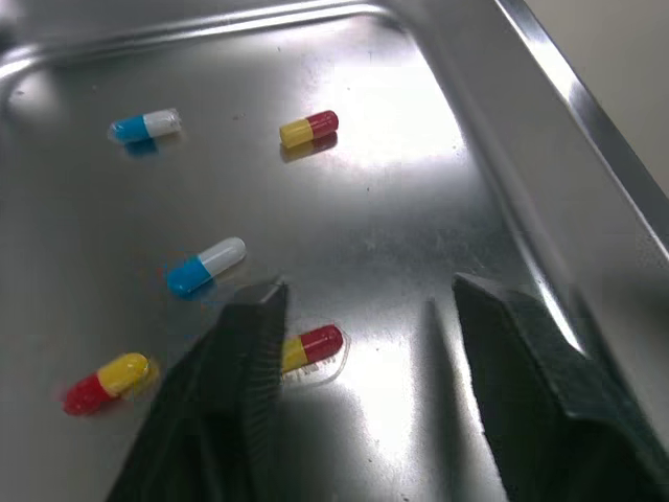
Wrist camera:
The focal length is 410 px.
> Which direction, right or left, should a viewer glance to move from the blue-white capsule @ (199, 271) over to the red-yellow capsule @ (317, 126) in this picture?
Right.
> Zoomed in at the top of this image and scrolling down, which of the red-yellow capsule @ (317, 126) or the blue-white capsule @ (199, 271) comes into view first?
The red-yellow capsule.
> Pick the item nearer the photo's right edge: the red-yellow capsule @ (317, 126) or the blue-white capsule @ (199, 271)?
The red-yellow capsule.
